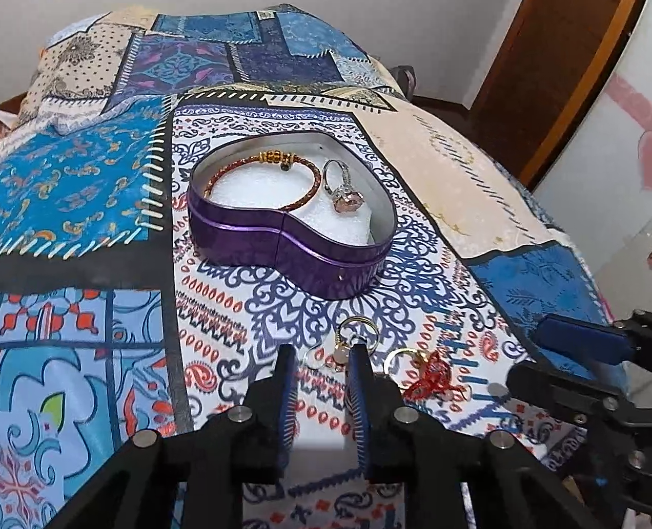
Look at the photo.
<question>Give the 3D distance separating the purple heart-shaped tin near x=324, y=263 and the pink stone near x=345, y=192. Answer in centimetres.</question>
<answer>4.7 centimeters</answer>
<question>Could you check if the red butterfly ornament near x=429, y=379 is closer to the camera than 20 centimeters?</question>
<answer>yes</answer>
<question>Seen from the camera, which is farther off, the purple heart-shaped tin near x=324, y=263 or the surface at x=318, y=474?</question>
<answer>the purple heart-shaped tin near x=324, y=263</answer>
